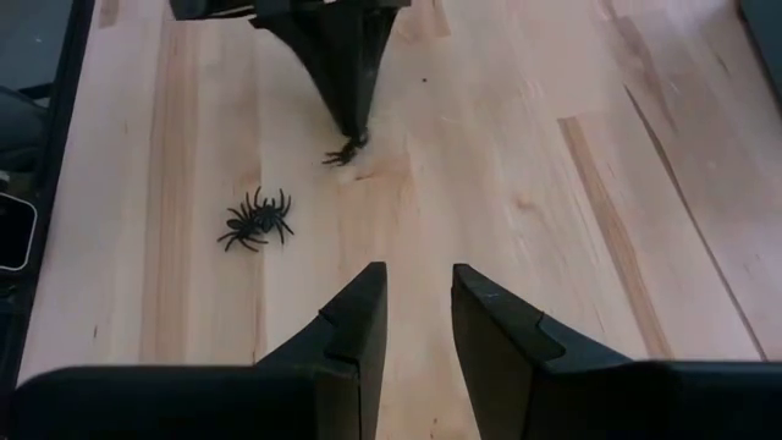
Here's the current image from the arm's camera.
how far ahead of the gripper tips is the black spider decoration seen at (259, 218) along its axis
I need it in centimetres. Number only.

11.7

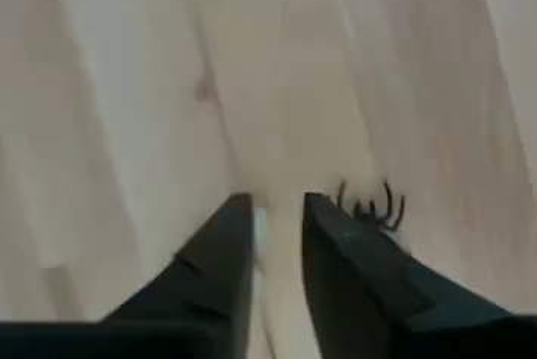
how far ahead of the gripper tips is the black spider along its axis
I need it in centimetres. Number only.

4.3

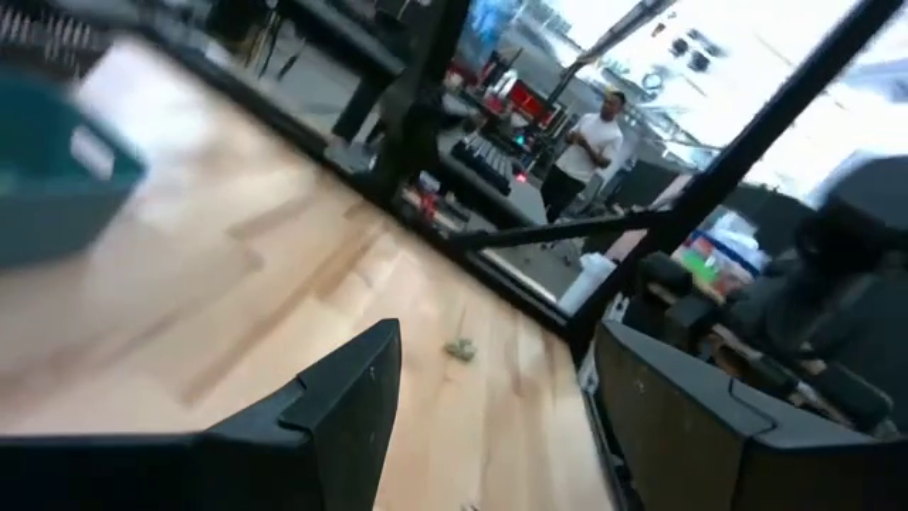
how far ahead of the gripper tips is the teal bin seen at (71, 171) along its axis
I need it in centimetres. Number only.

17.8

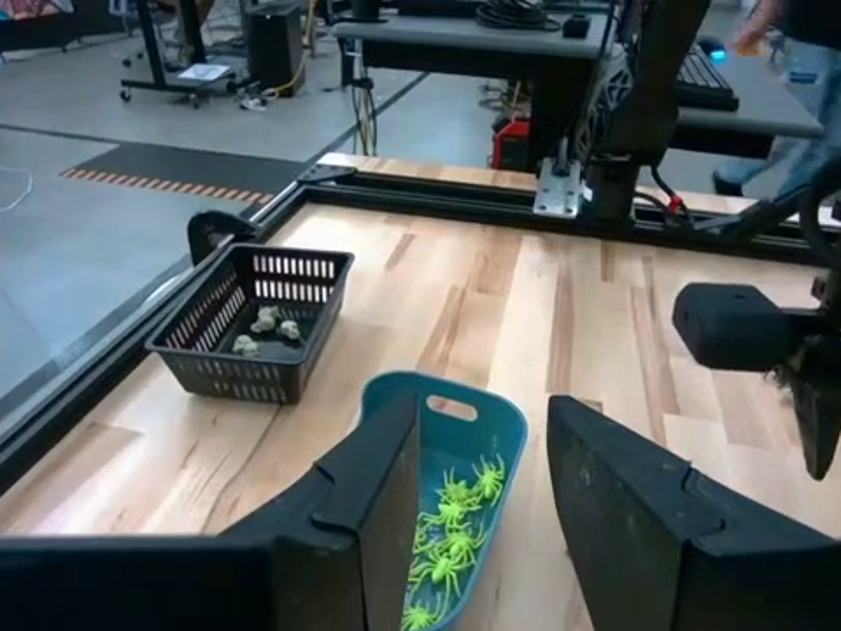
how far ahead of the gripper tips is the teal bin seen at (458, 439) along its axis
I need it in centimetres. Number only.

21.7

